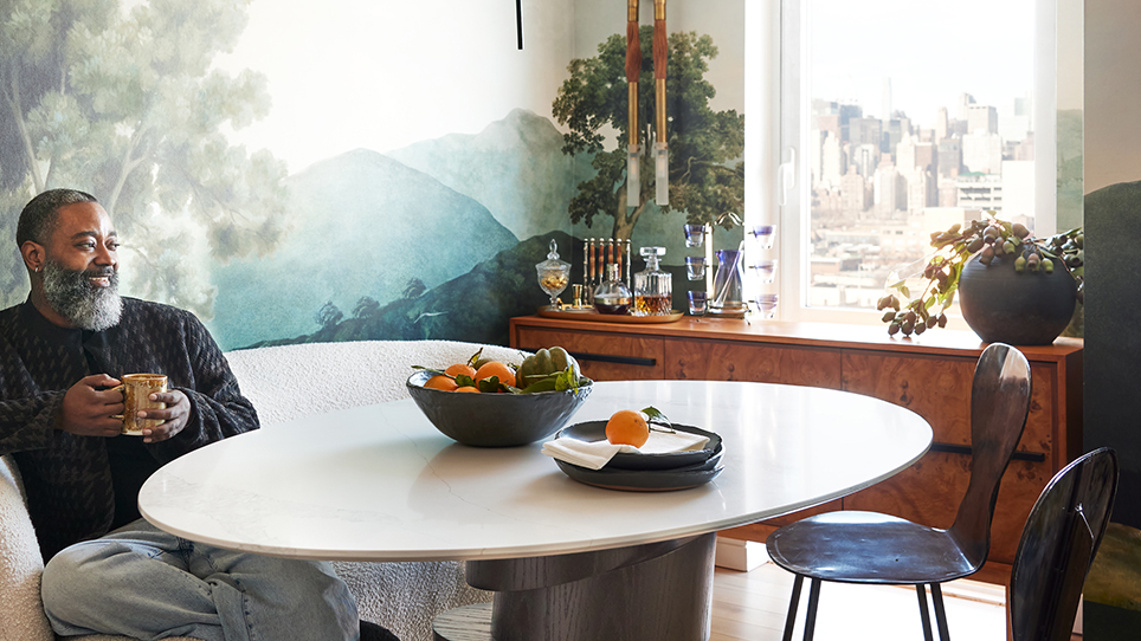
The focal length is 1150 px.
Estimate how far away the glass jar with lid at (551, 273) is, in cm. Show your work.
Edges: (553, 239), (554, 308)
True size ≈ 25.1 cm
Size in pixels = √((554 - 553)² + (308 - 239)²) = 69 px
Distance = focal length × true size / size in pixels = 1150 × 25.1 / 69 = 418.3 cm
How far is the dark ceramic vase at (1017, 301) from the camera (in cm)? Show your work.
Edges: (958, 298), (1076, 298)
True size ≈ 31.0 cm
Size in pixels = 1076 - 958 = 118 px
Distance = focal length × true size / size in pixels = 1150 × 31.0 / 118 = 302.1 cm
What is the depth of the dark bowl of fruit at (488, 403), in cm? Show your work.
Edges: (408, 390), (591, 384)
True size ≈ 31.9 cm
Size in pixels = √((591 - 408)² + (390 - 384)²) = 183 px
Distance = focal length × true size / size in pixels = 1150 × 31.9 / 183 = 200.5 cm
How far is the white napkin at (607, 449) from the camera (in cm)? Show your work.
Edges: (541, 452), (705, 445)
True size ≈ 25.8 cm
Size in pixels = √((705 - 541)² + (452 - 445)²) = 164 px
Distance = focal length × true size / size in pixels = 1150 × 25.8 / 164 = 180.9 cm
